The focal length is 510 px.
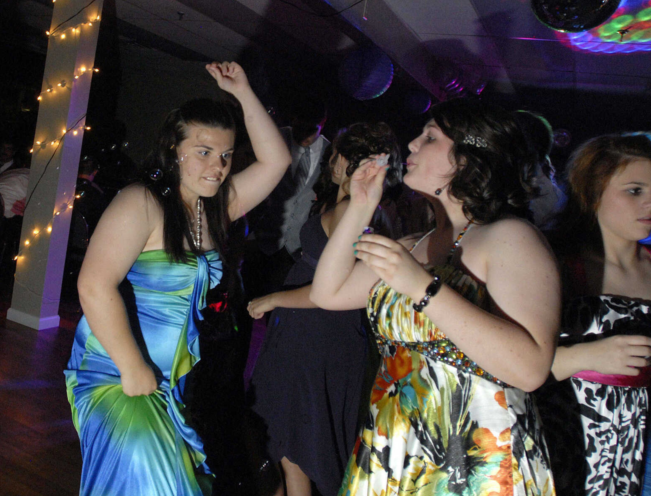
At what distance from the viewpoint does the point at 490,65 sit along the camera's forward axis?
627cm

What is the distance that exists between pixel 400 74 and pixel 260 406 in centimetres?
555

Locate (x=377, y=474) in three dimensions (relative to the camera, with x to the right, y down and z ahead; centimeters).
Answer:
(12, 54, 120)

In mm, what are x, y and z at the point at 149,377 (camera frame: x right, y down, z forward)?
(-494, 366, 1423)

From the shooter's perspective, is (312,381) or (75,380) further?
(312,381)

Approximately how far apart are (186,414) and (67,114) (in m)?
3.34

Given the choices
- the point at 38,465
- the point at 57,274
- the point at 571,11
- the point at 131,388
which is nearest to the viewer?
the point at 131,388

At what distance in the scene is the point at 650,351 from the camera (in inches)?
50.4

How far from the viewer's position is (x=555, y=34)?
4880 mm

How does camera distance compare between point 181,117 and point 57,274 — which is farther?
point 57,274

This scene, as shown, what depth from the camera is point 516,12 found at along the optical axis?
451 centimetres

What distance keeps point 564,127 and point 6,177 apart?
733 centimetres

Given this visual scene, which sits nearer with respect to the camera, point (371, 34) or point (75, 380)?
point (75, 380)

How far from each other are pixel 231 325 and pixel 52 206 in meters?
2.55

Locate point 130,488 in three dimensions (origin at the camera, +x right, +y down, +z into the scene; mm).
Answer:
(-516, 638, 1344)

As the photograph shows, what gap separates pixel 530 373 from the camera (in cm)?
100

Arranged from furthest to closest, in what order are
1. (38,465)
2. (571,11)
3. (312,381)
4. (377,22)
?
1. (377,22)
2. (571,11)
3. (38,465)
4. (312,381)

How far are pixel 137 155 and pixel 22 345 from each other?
6.02m

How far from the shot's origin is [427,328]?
1131 millimetres

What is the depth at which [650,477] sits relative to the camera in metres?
1.89

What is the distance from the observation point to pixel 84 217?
4.74 m

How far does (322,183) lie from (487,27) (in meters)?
3.70

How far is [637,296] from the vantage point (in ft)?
5.05
